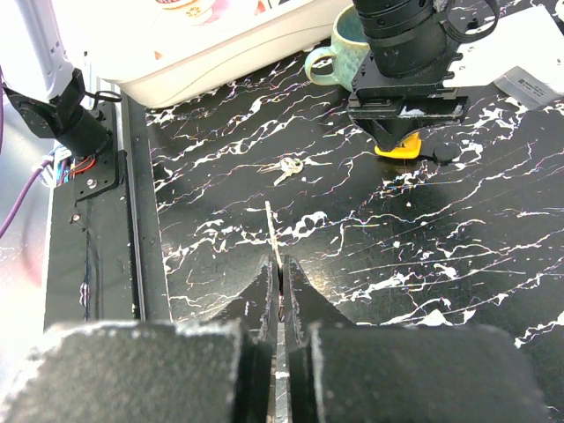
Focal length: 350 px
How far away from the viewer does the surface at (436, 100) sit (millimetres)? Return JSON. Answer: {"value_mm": 275}
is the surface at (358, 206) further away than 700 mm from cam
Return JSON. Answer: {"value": false}
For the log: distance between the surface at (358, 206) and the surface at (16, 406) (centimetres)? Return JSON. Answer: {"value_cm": 37.4}
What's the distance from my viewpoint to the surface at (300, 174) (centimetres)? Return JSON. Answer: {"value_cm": 42.9}
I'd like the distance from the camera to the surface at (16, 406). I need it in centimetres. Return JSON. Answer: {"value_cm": 3.0}
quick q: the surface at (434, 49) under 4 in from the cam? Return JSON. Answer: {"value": false}
